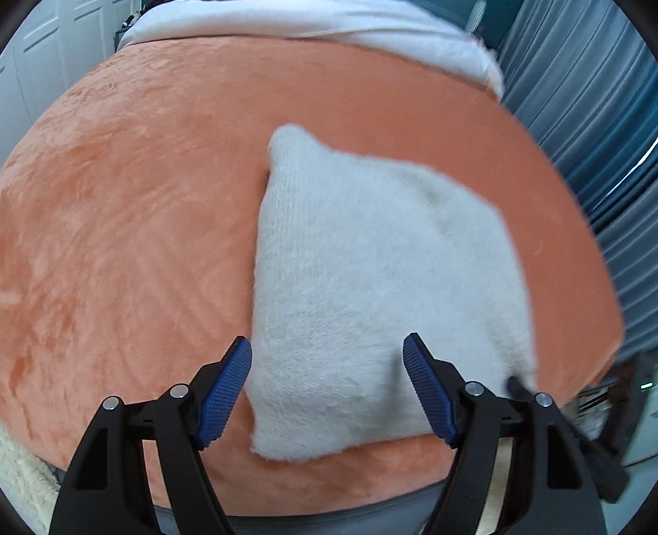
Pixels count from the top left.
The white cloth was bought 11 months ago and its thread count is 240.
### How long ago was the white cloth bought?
11 months ago

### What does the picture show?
A black two-jaw gripper with blue pads is over a plush orange surface with a folded white cloth lying on it.

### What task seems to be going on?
Probably folding or picking up a cloth.

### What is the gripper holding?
Nothing; its jaws are open.

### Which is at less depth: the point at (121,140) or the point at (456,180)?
point at (121,140)

